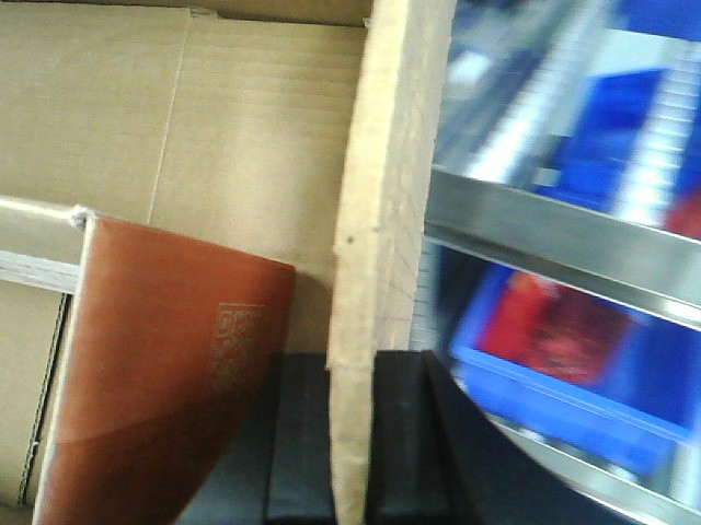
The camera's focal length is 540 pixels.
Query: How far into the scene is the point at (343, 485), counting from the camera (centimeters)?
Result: Roughly 7.9 centimeters from the viewpoint.
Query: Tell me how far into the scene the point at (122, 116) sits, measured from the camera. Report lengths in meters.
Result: Somewhere near 0.316 meters.
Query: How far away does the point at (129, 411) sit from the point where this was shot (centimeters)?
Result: 11.8 centimeters from the camera.
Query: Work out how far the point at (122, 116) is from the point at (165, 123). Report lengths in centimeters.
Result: Roughly 2.8 centimeters.
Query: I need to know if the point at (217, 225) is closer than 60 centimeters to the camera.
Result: Yes
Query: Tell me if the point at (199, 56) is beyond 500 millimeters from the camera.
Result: No
